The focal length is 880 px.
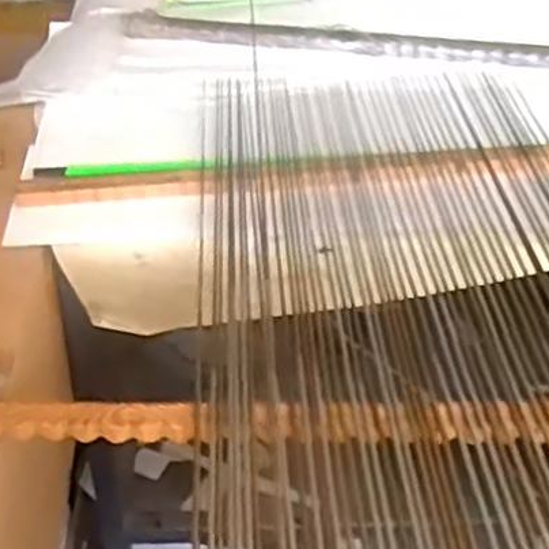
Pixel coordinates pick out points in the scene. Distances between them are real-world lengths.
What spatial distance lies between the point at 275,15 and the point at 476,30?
346 mm

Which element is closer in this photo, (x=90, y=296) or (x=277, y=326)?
(x=277, y=326)

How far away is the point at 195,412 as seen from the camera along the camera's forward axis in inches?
31.74

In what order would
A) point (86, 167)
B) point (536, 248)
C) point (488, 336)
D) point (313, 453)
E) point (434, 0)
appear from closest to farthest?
1. point (313, 453)
2. point (488, 336)
3. point (536, 248)
4. point (86, 167)
5. point (434, 0)

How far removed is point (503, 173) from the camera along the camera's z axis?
111.9cm

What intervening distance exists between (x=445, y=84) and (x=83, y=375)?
2.330ft

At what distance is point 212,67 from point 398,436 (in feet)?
2.547

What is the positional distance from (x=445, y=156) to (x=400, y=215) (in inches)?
5.67

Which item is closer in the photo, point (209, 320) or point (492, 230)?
point (209, 320)

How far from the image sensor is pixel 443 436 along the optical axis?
77.9 cm

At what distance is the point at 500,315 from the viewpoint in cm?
92.0

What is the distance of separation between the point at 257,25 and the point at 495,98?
409 millimetres

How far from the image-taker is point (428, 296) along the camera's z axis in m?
0.954

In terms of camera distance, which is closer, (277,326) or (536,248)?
(277,326)

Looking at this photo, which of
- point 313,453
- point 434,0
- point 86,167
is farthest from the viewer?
point 434,0

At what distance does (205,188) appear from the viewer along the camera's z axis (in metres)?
1.104

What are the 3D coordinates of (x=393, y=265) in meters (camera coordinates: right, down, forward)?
(0.131, -0.010, 0.989)

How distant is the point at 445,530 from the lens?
719mm

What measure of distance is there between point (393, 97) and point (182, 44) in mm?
364

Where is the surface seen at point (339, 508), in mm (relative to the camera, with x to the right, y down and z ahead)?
(52, 191, 726)

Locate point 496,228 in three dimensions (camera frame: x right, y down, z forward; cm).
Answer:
(25.6, -5.3, 103.6)

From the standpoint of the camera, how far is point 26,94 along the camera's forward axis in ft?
4.516

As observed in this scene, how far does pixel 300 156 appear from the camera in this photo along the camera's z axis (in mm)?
1163
